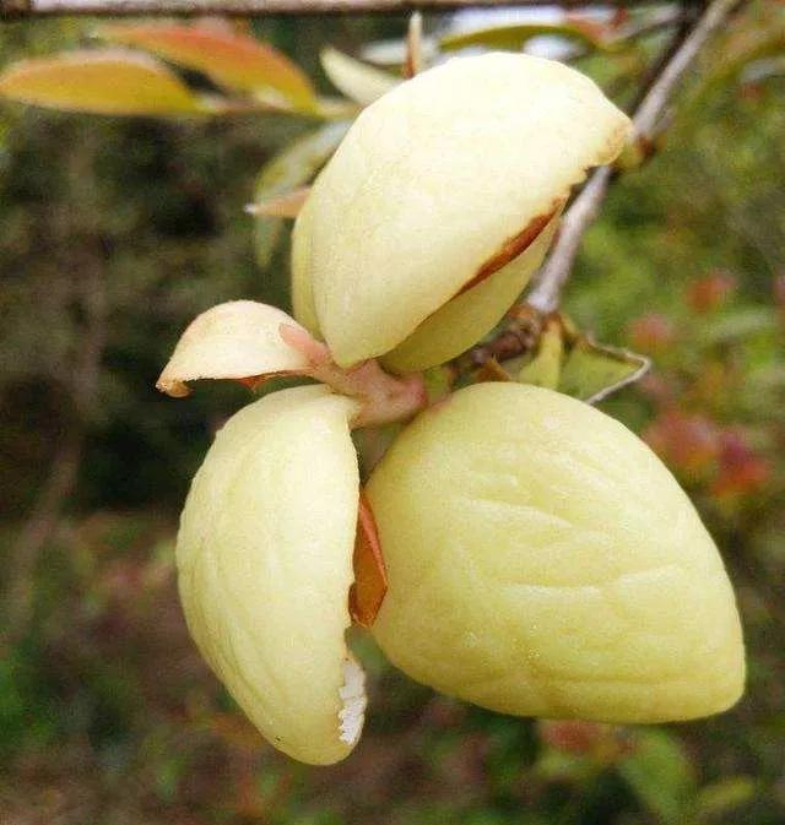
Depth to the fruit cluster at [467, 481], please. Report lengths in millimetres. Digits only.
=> 221
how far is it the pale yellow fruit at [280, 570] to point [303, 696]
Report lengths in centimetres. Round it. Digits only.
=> 2
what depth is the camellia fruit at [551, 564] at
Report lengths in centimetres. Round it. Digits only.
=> 22
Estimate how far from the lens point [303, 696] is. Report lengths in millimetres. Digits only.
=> 202
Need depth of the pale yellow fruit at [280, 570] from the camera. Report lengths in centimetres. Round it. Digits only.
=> 20
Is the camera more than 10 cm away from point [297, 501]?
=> Yes.
